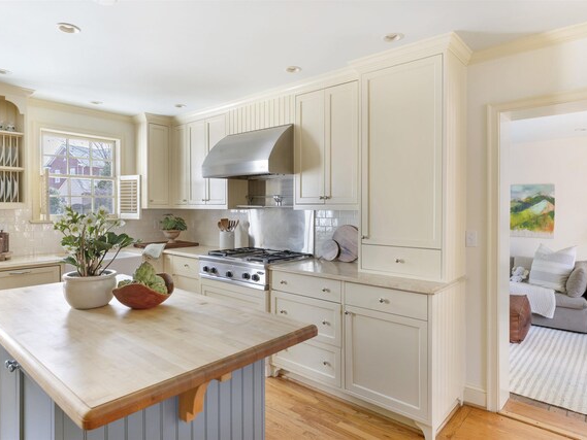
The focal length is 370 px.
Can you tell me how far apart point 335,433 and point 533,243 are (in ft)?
15.6

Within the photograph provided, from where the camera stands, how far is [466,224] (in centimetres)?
262

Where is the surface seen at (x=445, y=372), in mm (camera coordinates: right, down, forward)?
(977, 982, 2358)

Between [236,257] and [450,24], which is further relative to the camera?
[236,257]

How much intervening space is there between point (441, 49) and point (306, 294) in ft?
6.20

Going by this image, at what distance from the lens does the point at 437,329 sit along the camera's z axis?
2241mm

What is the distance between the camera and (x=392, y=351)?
2.36 metres

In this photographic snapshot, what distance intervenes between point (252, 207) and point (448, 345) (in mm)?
2298

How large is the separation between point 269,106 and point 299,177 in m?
0.80

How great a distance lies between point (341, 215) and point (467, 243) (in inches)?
43.6

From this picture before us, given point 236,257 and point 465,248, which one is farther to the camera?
point 236,257

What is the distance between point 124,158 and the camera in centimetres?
448

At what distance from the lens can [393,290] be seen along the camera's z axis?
2335mm

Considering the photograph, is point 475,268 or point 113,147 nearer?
point 475,268

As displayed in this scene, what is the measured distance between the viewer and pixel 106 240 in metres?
1.73

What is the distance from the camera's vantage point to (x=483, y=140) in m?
2.54

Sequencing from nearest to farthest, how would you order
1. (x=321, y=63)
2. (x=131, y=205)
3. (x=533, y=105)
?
(x=533, y=105) < (x=321, y=63) < (x=131, y=205)

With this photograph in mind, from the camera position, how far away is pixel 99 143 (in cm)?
440

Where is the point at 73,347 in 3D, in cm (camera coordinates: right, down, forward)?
(-74, 43, 126)

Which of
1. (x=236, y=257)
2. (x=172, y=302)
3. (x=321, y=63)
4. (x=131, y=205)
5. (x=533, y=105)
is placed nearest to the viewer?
(x=172, y=302)

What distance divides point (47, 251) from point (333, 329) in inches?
125

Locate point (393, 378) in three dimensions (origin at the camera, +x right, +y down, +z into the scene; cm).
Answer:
(64, 102, 235)

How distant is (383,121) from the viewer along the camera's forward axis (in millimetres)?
2560
